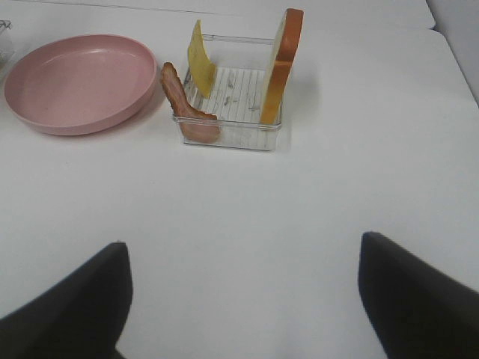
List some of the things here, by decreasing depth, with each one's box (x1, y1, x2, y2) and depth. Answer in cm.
clear plastic object: [0, 20, 14, 79], 60.9 cm
pink plate: [4, 34, 157, 135], 55.0 cm
clear plastic object: [173, 34, 282, 150], 54.2 cm

